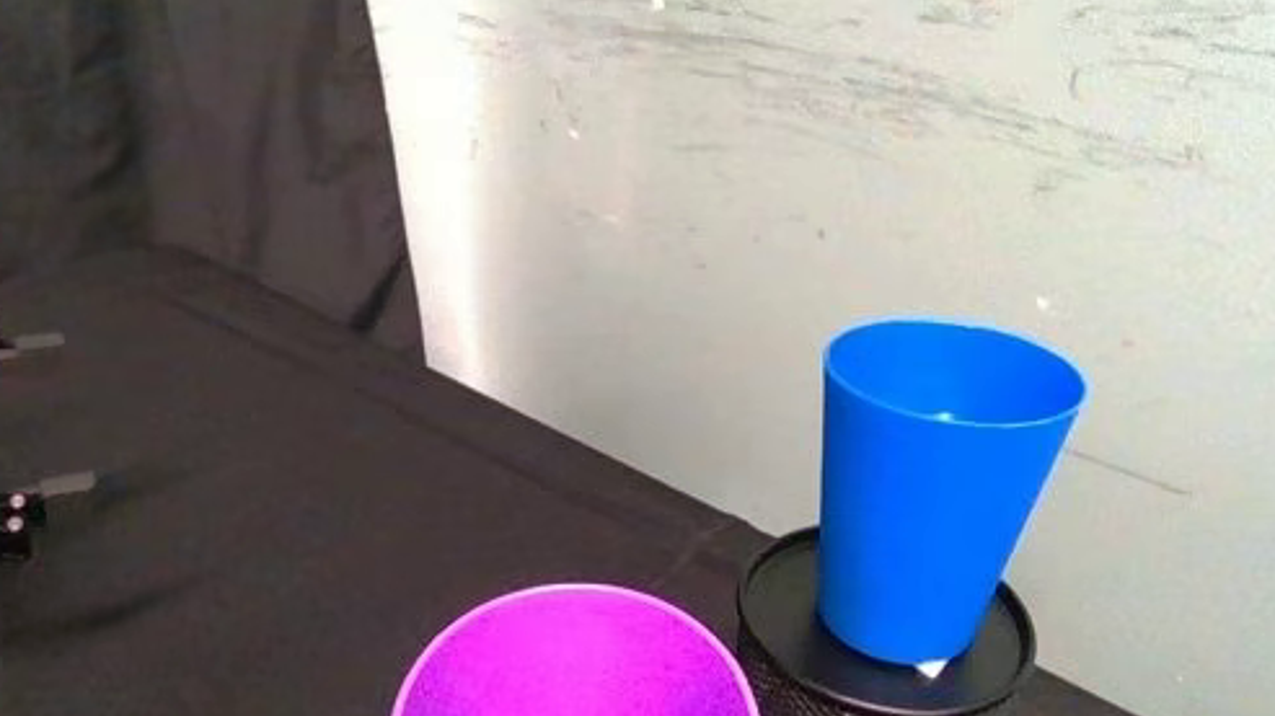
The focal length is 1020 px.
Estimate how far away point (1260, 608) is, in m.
0.589
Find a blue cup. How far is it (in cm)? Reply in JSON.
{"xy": [916, 469], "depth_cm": 24.6}
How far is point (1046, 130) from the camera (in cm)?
58.1
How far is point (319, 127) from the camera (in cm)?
88.5
